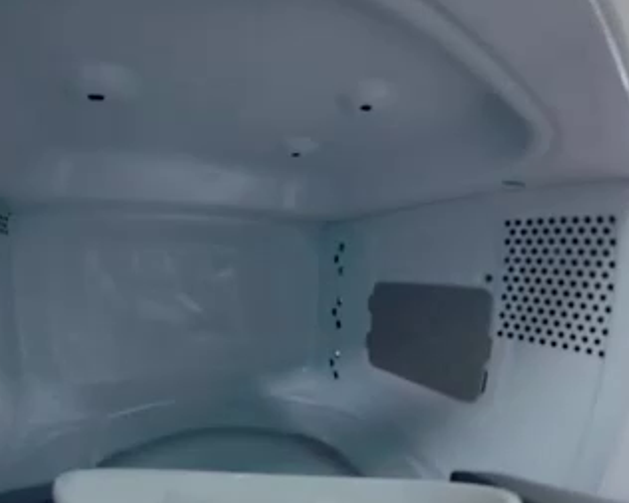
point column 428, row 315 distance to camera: 20.2 centimetres.
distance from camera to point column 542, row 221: 14.6 centimetres.
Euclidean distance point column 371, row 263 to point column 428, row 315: 7.7 centimetres.
